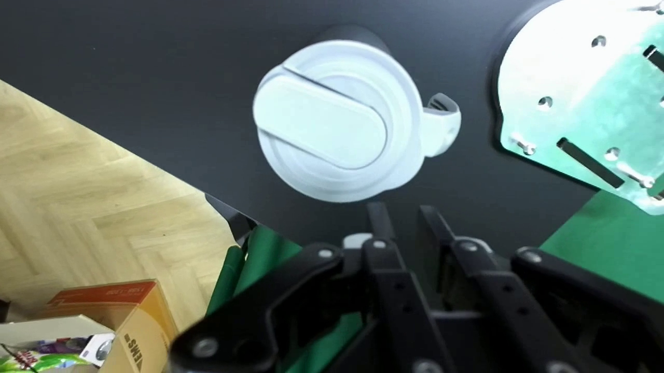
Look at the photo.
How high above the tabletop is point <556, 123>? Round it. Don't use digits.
two centimetres
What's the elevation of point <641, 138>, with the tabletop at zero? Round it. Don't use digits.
two centimetres
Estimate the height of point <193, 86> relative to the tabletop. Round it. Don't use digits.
zero centimetres
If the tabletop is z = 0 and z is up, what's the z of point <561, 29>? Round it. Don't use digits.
two centimetres
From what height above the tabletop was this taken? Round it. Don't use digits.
forty-three centimetres
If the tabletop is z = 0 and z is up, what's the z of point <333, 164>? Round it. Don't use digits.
twenty-four centimetres
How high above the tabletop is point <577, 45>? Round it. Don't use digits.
two centimetres
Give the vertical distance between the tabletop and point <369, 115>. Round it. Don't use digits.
twenty-four centimetres
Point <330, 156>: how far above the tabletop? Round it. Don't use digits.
twenty-four centimetres
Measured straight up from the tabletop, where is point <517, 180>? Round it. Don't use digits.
zero centimetres
